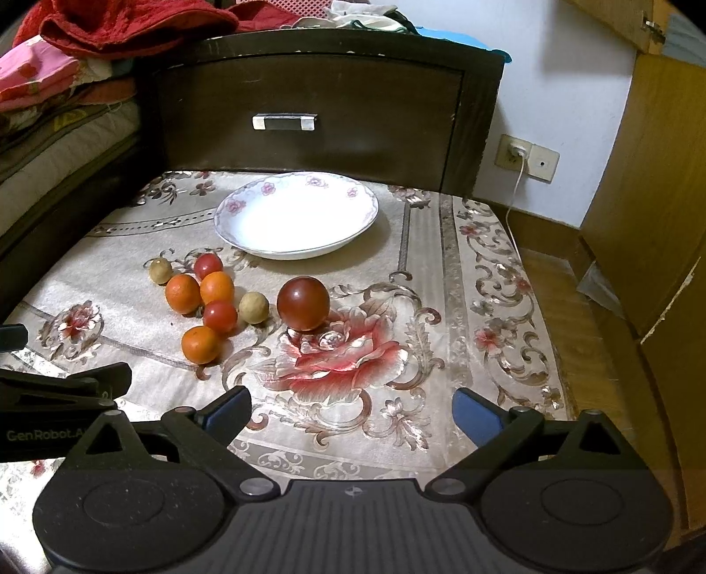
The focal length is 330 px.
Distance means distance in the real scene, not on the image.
Point (265, 148) and point (607, 243) are 80.7 centimetres apart.
The estimated distance from point (217, 475) to point (242, 252) is 31.2 centimetres.
Looking through the camera, point (280, 388) is about 22.4 centimetres away.
Out of point (242, 252) and point (607, 243), the one further from the camera is point (607, 243).
Of point (116, 115) and point (217, 475), the one sitting further away is point (116, 115).
The estimated depth of point (265, 148) from the camera is 42.9 centimetres.
From where the picture was taken, point (145, 246) is about 33.4 centimetres away.
